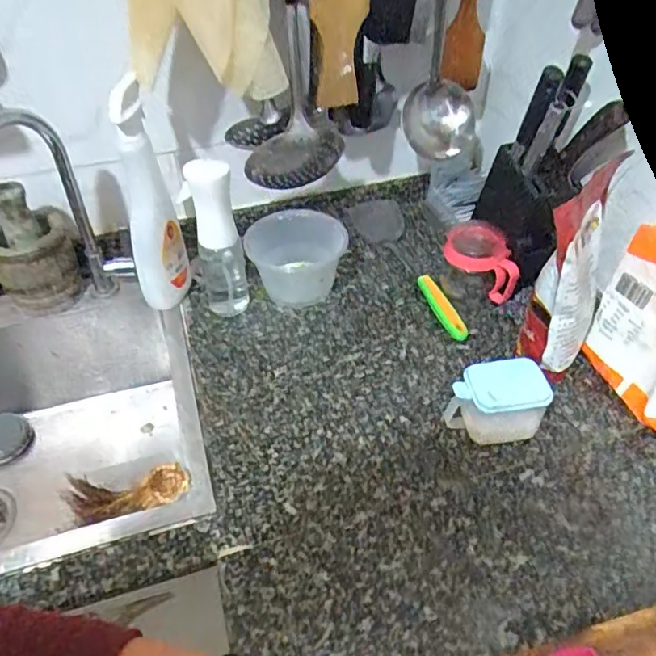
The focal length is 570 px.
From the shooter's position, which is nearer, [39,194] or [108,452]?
[39,194]

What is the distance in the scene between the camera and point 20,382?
910mm

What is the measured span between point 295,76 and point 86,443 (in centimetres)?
64.4

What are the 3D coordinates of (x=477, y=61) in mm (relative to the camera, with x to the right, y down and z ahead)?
(197, -350, 747)

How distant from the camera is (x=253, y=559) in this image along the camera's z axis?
565mm

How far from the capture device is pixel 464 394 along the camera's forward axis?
1.978ft

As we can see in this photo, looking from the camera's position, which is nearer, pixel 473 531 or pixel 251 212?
pixel 473 531

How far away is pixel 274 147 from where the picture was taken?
740mm

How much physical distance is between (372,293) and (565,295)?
0.304m

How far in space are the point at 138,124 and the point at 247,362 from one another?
0.315m

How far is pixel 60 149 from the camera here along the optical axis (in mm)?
736

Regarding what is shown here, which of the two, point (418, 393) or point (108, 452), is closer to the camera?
point (418, 393)

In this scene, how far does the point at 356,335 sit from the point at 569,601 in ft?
1.297

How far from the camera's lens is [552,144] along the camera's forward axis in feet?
2.090

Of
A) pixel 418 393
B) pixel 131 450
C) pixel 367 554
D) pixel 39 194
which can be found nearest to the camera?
pixel 367 554

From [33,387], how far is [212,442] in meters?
0.427

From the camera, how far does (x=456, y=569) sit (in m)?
0.543

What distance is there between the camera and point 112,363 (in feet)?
2.992

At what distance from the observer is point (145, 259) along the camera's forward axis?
2.704 ft

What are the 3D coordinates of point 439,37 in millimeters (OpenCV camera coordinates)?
(136, -356, 696)

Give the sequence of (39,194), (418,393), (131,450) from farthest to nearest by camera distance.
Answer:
(131,450) > (39,194) > (418,393)

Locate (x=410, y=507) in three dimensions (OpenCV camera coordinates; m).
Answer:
(0.086, 0.188, 0.592)

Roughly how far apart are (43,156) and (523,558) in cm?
74.0
